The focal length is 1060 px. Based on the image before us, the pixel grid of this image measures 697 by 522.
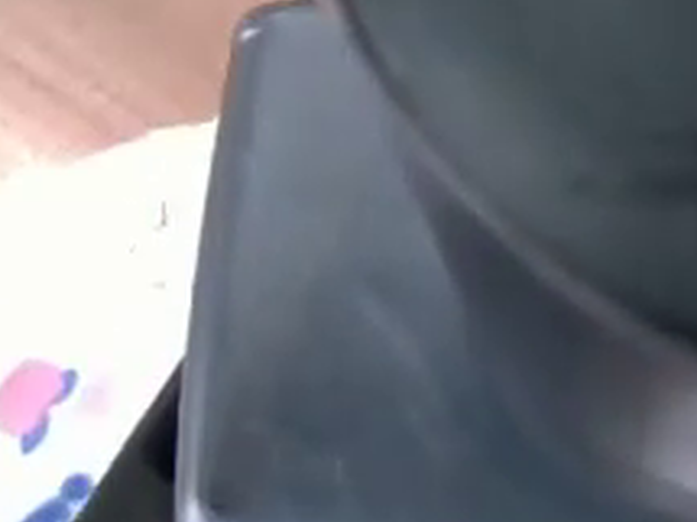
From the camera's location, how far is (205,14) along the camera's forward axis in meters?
0.453

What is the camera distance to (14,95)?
17.20 inches

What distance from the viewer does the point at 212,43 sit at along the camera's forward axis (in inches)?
17.60

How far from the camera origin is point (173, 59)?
443 mm

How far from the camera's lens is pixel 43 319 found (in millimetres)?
337

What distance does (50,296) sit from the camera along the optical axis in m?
0.335
